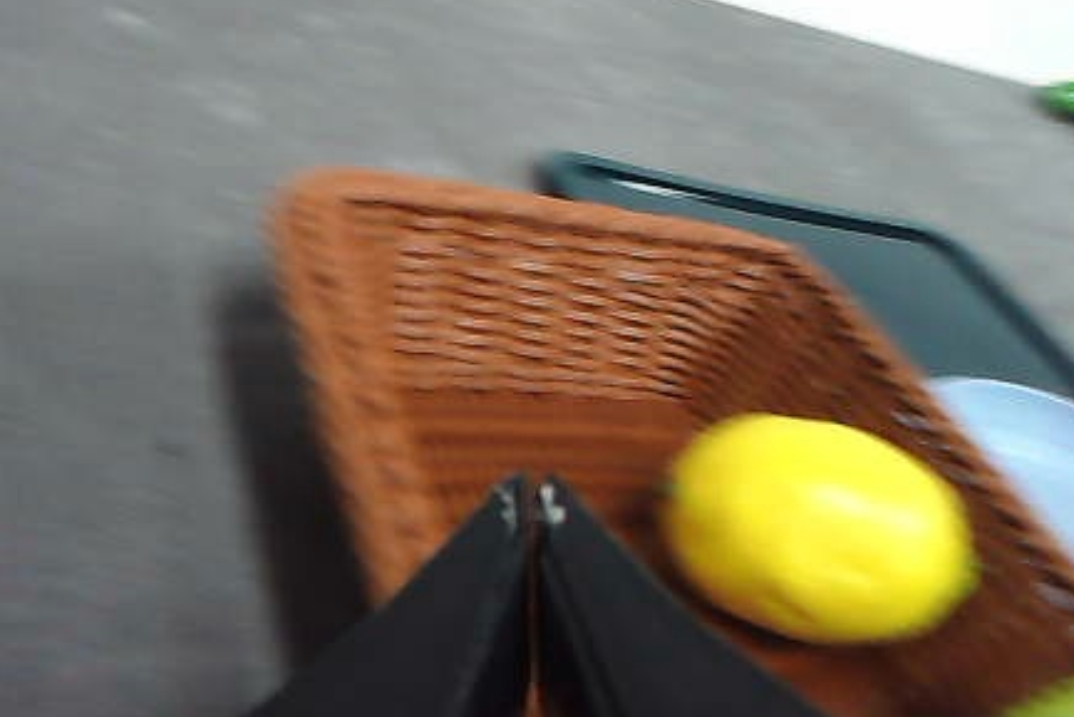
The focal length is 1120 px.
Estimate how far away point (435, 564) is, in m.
0.105
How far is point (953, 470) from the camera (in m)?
0.318
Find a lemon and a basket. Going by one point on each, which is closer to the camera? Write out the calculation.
Lemon: at (807, 527), depth ≈ 27.0 cm
Basket: at (489, 333), depth ≈ 34.4 cm
Depths: 27.0 < 34.4
Closer to the camera: lemon
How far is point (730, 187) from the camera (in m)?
0.576
